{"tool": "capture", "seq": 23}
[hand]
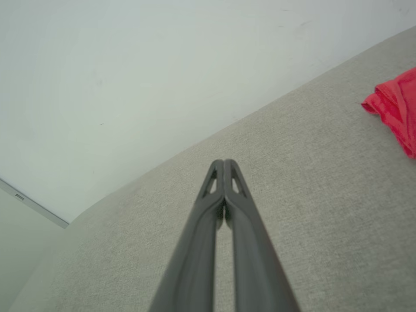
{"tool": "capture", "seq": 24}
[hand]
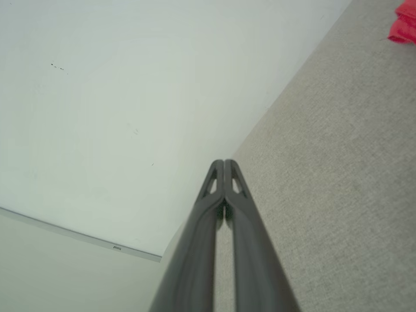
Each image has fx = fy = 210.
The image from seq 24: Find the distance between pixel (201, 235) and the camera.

65mm

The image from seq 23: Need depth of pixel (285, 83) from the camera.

565mm

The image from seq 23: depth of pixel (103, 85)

639mm

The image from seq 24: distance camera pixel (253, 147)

400mm

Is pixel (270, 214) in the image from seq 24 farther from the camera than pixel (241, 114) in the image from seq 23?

no

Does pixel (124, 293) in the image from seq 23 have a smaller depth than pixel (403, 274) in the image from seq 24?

no

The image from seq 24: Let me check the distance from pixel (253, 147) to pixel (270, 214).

168mm

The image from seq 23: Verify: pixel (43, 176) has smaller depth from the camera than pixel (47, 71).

no

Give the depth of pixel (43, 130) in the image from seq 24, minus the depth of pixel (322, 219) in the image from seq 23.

545mm

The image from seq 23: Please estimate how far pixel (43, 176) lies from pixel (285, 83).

1001mm

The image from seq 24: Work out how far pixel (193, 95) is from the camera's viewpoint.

604mm

